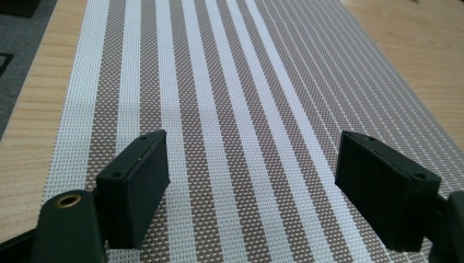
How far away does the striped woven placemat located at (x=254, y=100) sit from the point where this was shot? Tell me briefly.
Estimated at 165 mm.
